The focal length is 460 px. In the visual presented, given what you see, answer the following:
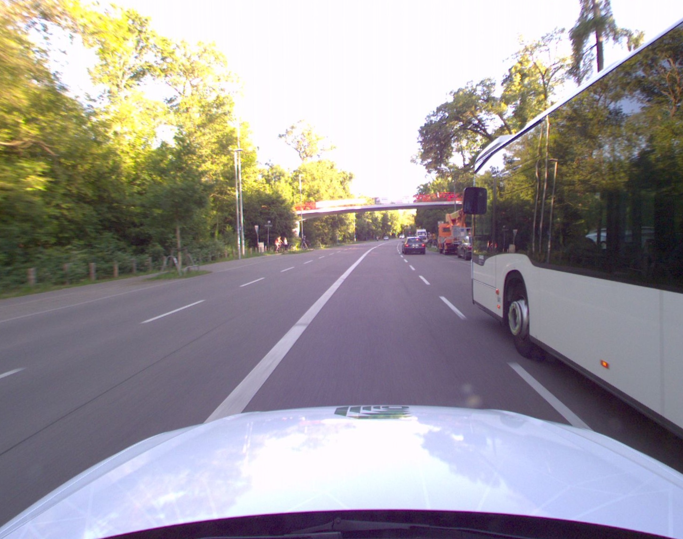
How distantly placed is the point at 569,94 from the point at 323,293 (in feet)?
28.3

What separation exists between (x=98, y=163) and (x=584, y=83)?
21.8 m

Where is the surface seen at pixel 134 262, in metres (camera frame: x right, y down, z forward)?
(-9.98, -0.42, 22.94)

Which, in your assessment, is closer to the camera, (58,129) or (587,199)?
(587,199)

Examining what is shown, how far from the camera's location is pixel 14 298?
14615 millimetres

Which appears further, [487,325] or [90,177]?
[90,177]

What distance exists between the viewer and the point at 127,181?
2643 cm

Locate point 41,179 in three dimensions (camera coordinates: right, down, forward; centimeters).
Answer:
(-1091, -331, 1715)

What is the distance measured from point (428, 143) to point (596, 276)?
39446mm

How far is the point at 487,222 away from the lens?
276 inches

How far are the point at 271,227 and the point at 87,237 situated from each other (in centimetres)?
3561

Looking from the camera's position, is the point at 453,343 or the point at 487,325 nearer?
the point at 453,343

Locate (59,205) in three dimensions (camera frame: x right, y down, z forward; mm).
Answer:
(-13079, -3035, 21950)

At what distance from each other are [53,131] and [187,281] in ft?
28.7

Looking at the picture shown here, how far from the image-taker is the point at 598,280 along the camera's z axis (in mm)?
3584

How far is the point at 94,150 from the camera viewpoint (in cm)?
2087

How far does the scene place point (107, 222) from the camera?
24.9 meters

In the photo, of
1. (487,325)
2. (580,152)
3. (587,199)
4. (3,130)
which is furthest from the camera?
(3,130)

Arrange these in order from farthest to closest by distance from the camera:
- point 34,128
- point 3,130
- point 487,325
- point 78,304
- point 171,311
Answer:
1. point 34,128
2. point 3,130
3. point 78,304
4. point 171,311
5. point 487,325

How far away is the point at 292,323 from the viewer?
321 inches

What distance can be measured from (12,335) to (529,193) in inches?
333

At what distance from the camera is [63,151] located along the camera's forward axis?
63.3 ft

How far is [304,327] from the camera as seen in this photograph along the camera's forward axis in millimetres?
7866
